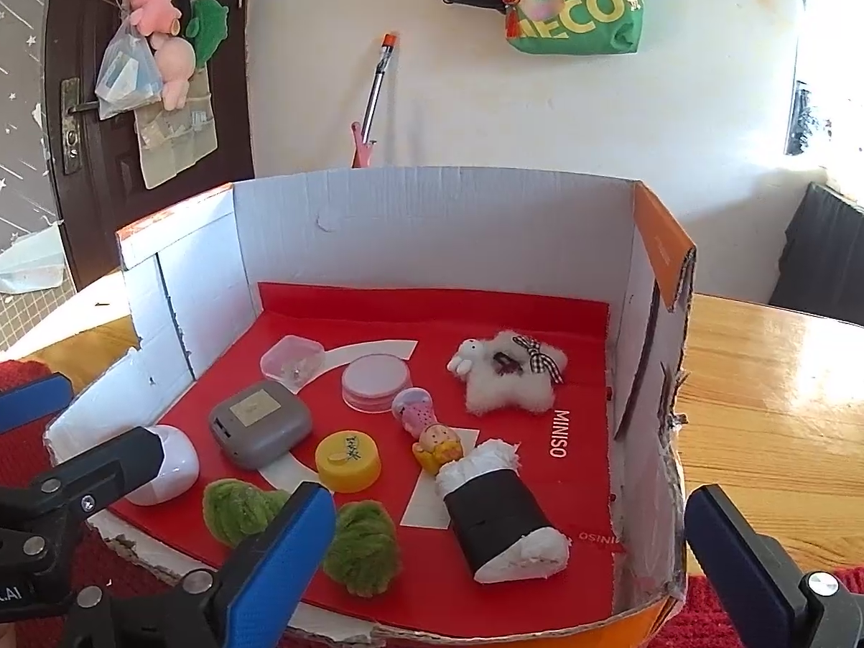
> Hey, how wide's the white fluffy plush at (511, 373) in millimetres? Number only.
60
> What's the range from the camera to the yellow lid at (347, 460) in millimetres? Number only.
182
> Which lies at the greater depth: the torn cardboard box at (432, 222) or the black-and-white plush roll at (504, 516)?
torn cardboard box
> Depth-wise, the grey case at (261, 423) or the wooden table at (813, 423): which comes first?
grey case
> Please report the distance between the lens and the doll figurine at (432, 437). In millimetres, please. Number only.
194
